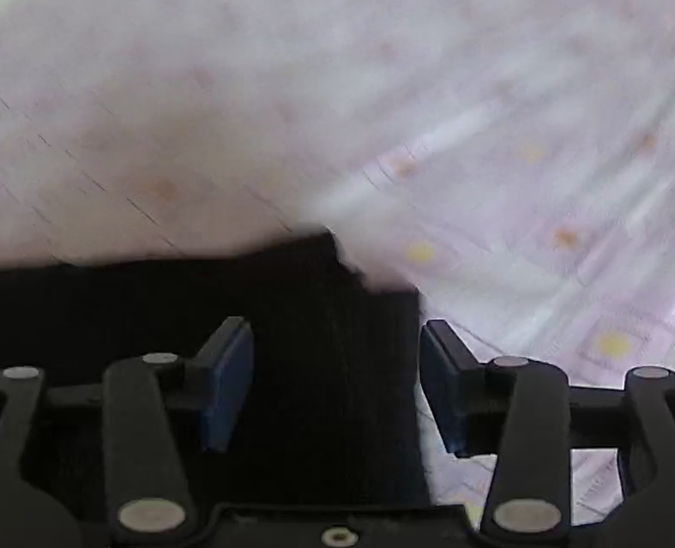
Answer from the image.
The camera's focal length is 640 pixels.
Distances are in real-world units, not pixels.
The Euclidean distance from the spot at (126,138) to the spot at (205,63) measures 93 millimetres.
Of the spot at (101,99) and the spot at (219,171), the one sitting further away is the spot at (101,99).
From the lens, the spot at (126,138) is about 365 millimetres away.
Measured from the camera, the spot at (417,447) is 184 millimetres away.
